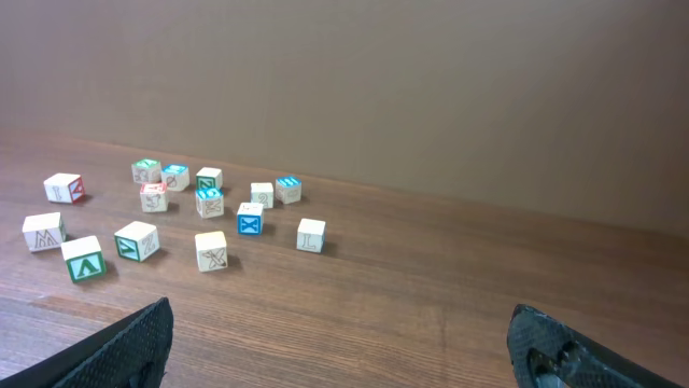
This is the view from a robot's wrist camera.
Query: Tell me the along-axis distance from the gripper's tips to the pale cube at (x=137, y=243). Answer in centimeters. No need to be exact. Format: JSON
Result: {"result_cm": 24}
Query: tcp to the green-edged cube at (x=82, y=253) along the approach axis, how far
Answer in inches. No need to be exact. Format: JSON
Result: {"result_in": 8}
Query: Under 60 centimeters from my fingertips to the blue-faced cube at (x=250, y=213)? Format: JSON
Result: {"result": true}
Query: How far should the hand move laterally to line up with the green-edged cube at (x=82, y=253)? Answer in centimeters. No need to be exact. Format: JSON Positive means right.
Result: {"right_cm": -25}
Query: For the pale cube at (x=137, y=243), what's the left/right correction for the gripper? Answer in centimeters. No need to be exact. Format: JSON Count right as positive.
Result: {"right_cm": -22}
